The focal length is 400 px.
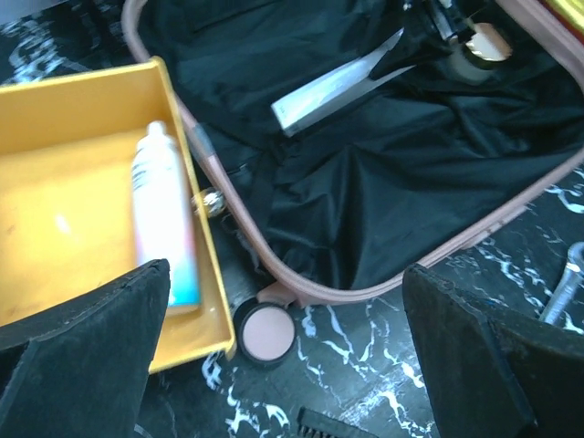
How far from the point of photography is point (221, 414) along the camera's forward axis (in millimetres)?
370

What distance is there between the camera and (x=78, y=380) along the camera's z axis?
0.087m

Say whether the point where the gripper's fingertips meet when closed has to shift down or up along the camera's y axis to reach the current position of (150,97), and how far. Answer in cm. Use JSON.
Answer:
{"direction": "up", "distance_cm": 11.8}

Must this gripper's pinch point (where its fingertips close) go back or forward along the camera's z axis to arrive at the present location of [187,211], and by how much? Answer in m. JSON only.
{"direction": "forward", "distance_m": 0.146}

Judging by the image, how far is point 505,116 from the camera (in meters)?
0.490

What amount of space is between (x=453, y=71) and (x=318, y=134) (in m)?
0.189

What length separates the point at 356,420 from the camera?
15.04 inches

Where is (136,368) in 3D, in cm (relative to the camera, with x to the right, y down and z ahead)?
(-4.8, 4.6, 11.9)

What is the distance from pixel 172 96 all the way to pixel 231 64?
218mm

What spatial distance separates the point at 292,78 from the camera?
48.2 cm

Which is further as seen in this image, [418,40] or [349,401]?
[349,401]

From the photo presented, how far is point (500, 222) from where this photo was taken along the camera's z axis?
361mm

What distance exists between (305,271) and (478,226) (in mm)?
161

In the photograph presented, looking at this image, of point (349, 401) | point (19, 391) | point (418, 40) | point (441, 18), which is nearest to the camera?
point (19, 391)

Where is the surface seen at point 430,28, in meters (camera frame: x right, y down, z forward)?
(0.102, -0.141, 0.291)

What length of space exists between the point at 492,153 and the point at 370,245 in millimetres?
240

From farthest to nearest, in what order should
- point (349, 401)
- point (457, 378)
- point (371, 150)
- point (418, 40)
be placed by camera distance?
1. point (371, 150)
2. point (349, 401)
3. point (418, 40)
4. point (457, 378)

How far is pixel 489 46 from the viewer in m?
0.462

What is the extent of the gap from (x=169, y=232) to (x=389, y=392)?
273mm

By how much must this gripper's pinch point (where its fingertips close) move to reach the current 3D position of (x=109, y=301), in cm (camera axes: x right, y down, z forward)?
(-4.4, 0.2, -4.7)

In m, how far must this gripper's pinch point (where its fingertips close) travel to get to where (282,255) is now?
0.244

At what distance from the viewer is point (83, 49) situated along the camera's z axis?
48.8 cm

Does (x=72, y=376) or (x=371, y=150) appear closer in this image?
(x=72, y=376)

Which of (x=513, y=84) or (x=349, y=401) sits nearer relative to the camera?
(x=349, y=401)

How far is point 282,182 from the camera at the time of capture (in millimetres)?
434

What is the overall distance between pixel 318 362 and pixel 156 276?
298 mm

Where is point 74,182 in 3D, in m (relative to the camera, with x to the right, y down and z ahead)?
(-0.181, -0.031, 0.326)
